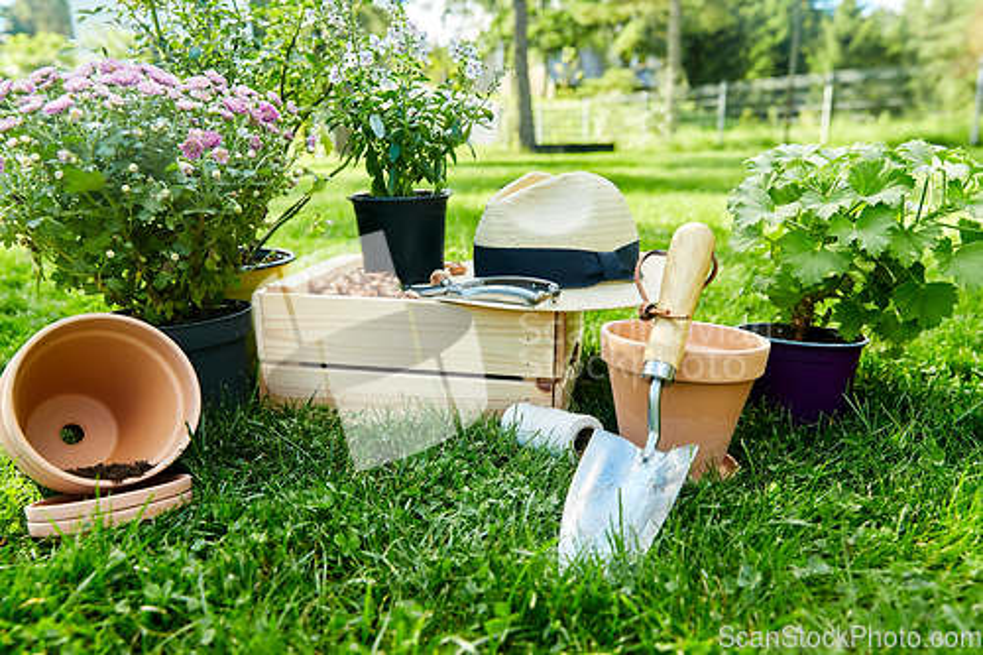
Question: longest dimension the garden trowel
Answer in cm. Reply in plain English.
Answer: 30.6 cm, roughly.

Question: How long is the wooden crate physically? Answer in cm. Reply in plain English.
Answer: Best guess, 35.1 cm.

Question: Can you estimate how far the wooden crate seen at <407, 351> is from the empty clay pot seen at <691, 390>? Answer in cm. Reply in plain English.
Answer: Straight line: 31.6 cm.

